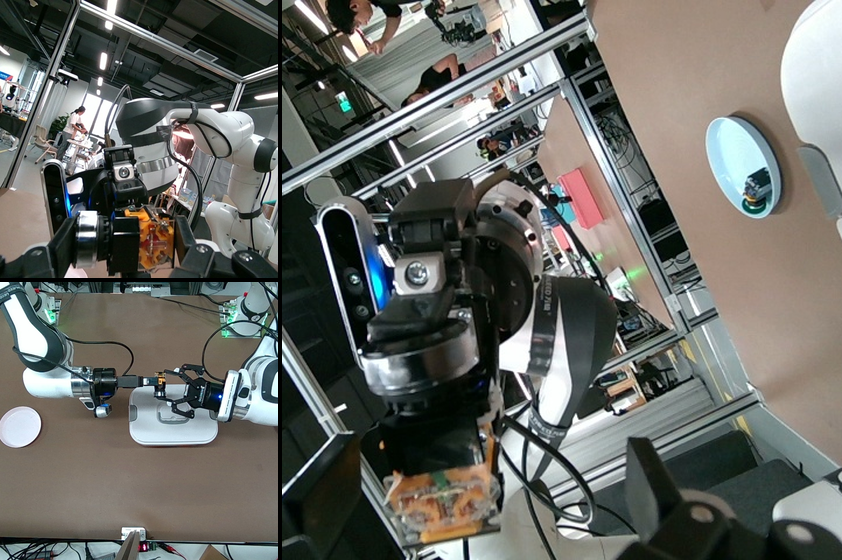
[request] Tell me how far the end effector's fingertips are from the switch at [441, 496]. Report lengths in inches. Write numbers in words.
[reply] Two inches
